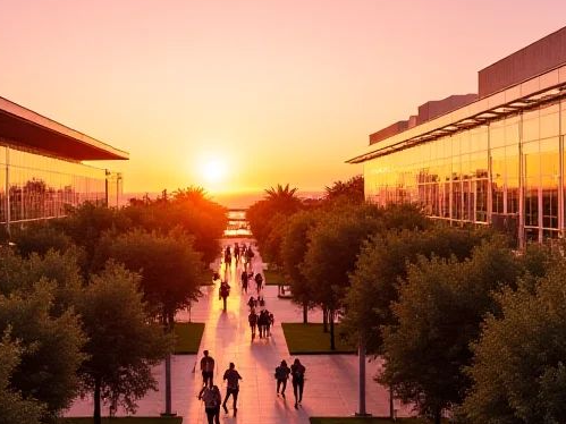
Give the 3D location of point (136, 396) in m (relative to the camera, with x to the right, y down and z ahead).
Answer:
(-3.76, 4.74, 20.95)

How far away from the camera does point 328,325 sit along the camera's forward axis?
4553 centimetres

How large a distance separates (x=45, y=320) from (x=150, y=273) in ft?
58.0

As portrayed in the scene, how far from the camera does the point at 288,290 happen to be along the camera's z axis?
215 feet

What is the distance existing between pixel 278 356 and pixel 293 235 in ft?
33.6

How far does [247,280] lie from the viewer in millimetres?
66395

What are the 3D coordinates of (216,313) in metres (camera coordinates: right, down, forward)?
(-4.25, 6.44, 51.96)

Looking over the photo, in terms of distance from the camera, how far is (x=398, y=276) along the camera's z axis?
2015 centimetres

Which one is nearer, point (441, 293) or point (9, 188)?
point (441, 293)

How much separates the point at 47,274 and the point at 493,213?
23.3m

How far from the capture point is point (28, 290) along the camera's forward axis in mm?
17872

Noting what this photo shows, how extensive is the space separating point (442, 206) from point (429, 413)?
3341 centimetres

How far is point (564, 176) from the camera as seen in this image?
29.2 metres

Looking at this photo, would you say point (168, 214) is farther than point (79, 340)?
Yes

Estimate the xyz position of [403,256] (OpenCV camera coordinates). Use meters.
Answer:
(3.25, 1.22, 22.47)

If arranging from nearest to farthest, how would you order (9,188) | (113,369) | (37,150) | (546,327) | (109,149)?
(546,327), (113,369), (9,188), (37,150), (109,149)

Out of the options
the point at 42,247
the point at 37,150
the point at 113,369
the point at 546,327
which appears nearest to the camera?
the point at 546,327

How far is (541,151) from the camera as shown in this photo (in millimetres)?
31860

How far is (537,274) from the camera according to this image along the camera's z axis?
16.7 m

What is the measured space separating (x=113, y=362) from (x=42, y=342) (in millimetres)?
6403

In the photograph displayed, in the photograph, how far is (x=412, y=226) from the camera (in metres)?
34.3

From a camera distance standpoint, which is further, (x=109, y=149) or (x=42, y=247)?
(x=109, y=149)

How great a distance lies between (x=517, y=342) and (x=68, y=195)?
59.6 metres
